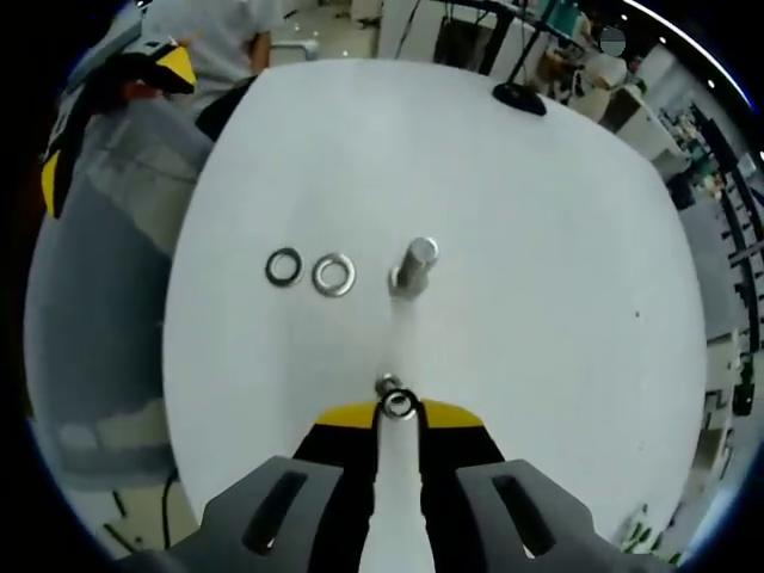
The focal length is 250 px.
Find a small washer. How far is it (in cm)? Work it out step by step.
Pixel: (330, 259)
Opposite edges: (313, 275), (355, 275)
Size in the image = 355 − 313 = 42 px
True size ≈ 3.4 cm
Depth = focal length × true size ÷ size in the image = 250 × 3.4 ÷ 42 = 20.2 cm
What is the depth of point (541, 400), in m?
0.188
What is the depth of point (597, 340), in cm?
21.0
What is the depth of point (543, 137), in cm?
28.9
